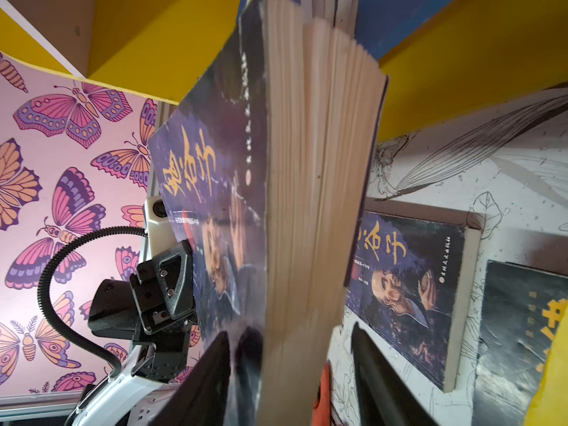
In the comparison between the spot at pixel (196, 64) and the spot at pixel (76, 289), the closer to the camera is the spot at pixel (196, 64).
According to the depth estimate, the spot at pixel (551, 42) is 17.5 cm from the camera.
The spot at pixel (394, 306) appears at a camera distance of 29.1 cm.
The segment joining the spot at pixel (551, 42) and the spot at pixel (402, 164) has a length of 16.4 cm.
